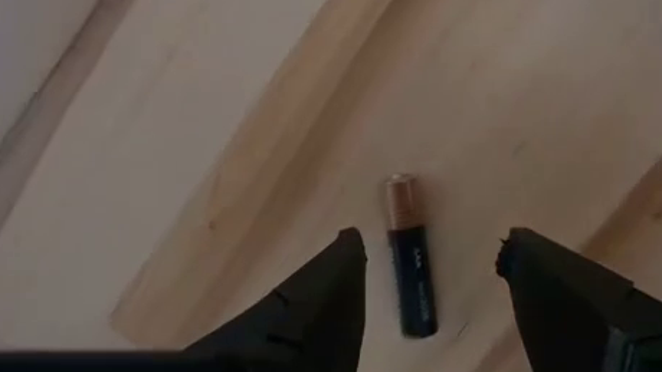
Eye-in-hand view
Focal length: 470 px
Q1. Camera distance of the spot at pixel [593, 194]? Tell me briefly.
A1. Approximately 11.4 cm.

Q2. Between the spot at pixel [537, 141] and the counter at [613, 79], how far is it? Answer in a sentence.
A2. The distance is about 2.4 cm.

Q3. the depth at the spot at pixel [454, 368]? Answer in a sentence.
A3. It's roughly 13.0 cm from the lens.

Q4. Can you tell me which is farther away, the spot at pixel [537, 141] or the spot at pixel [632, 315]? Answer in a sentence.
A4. It would be the spot at pixel [537, 141].

